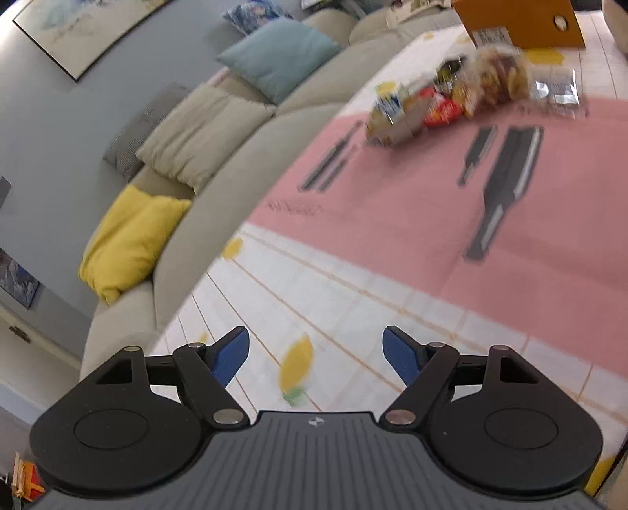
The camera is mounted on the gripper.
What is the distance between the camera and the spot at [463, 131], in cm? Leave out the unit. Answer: 29
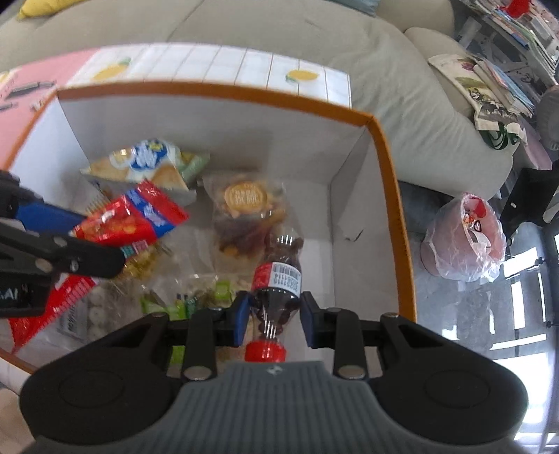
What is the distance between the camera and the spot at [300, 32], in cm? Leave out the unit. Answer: 44
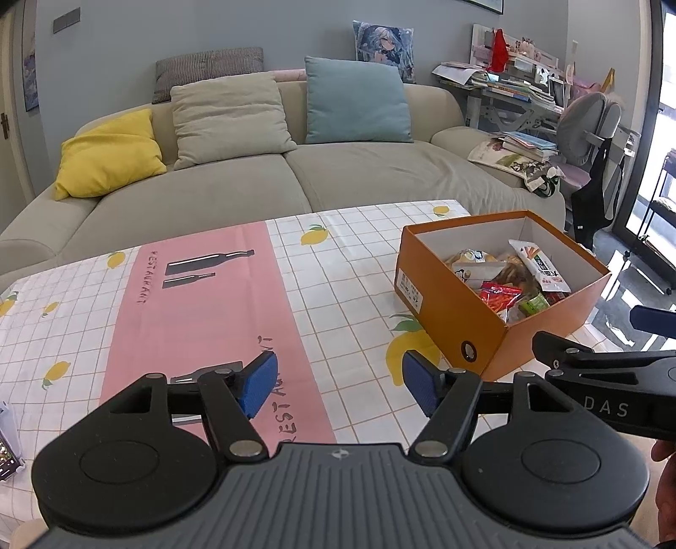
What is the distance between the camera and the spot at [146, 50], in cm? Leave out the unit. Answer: 93
